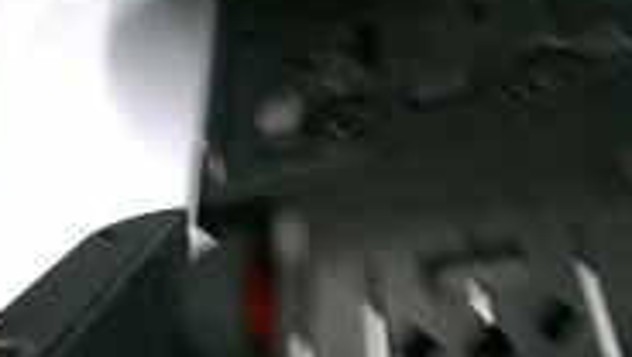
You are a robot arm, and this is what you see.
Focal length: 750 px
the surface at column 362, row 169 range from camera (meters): 0.08
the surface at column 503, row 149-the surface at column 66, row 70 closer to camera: surface at column 503, row 149
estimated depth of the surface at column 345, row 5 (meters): 0.10
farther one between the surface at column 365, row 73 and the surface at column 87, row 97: surface at column 87, row 97
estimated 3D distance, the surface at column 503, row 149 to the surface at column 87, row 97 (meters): 0.11
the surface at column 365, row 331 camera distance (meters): 0.07
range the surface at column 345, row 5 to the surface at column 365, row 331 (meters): 0.05
